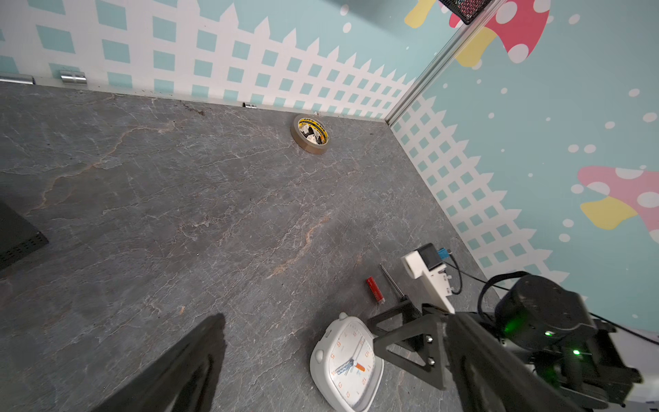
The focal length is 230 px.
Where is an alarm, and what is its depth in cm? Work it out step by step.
Location: (346, 368)
Edge pixels: (313, 350), (381, 378)
Size in pixels = sqrt((381 - 313)^2 + (378 - 350)^2) = 74 px
True size ≈ 10.4 cm
Depth = focal length * true size / size in pixels = 230 * 10.4 / 74 = 32.3 cm
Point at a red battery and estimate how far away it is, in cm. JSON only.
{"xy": [369, 281], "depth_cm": 42.7}
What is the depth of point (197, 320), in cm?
27.3
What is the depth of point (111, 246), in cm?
26.5
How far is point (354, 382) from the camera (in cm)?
29.3
